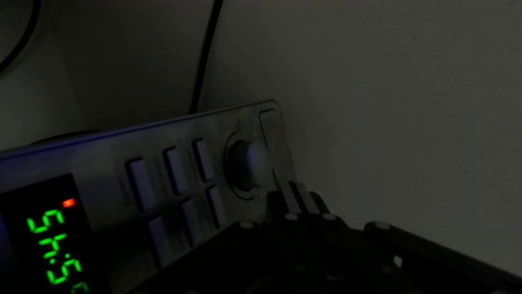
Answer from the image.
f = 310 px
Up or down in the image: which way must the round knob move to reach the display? down
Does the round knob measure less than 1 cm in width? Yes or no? no
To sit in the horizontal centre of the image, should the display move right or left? right
